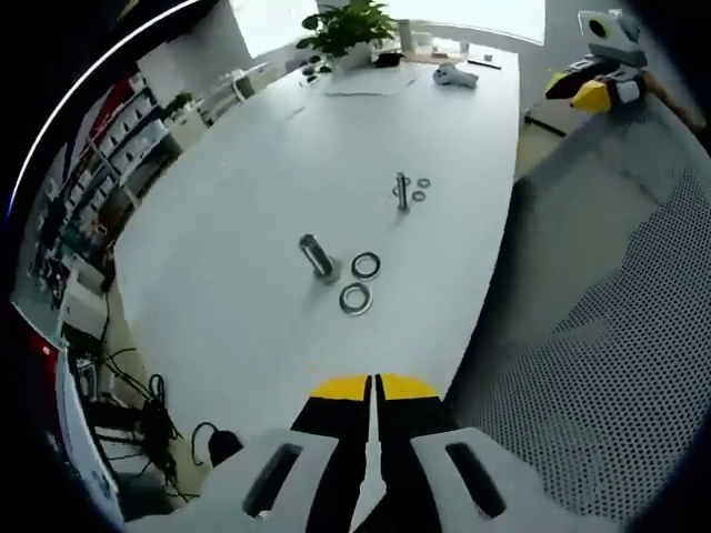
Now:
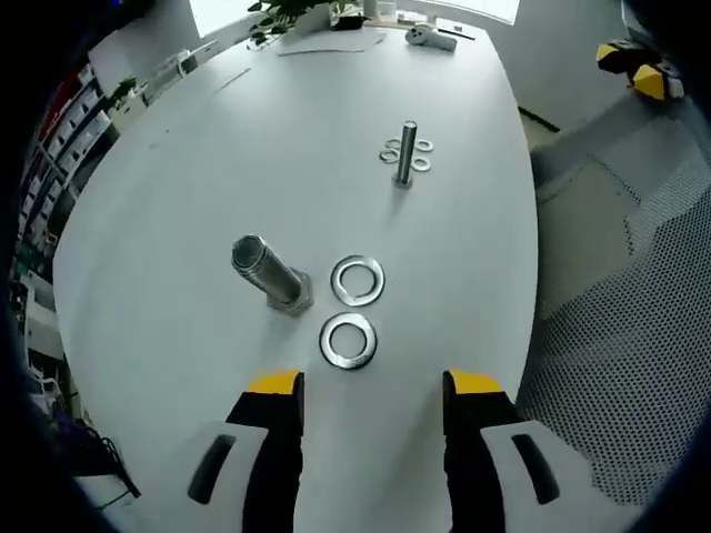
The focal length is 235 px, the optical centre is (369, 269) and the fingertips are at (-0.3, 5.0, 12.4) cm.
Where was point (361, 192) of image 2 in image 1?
[377, 214]
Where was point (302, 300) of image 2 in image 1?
[333, 275]
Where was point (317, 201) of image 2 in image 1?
[349, 219]
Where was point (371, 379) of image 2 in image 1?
[366, 322]
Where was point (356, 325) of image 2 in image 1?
[362, 289]
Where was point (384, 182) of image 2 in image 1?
[393, 207]
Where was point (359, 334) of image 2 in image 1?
[363, 295]
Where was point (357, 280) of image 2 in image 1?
[367, 265]
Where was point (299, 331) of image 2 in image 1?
[329, 292]
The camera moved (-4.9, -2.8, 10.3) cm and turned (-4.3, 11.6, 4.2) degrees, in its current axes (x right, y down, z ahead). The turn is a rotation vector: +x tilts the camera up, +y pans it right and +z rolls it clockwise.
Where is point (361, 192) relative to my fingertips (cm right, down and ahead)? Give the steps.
Same point in image 1: (377, 214)
Lens distortion: small
With the camera's turn undone = (377, 214) rotated by (4.3, -11.6, -4.2) degrees = (324, 195)
Disparity in x = 324 − 361 = -37 px
Pixels from centre = 324 − 369 = -45 px
Depth = (focal length × move right − pixels from centre × move ahead) / disparity = (235 × (-4.9) − (-45) × 10.3) / (-37) = (-1151.5 − (-463.5)) / (-37) = -688 / (-37) = 18.6 cm
Right of the camera ≈ -0.6 cm
Down from the camera ≈ -6.3 cm
Offset = (right, down, depth) − fingertips = (-0.6, -6.3, 18.6) − (-0.3, 5.0, 12.4) = (-0.3, -11.3, 6.2) cm
Between the fingers? no
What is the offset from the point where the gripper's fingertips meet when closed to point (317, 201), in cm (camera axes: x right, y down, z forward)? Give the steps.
Same point in image 1: (349, 219)
Lens distortion: too large to triangulate
Depth ≈ 18.1 cm
Right of the camera ≈ -4.2 cm
Down from the camera ≈ -5.5 cm
Offset = (right, down, depth) − fingertips = (-4.2, -5.5, 18.1) − (-0.3, 5.0, 12.4) = (-3.9, -10.5, 5.7) cm
Between the fingers? no
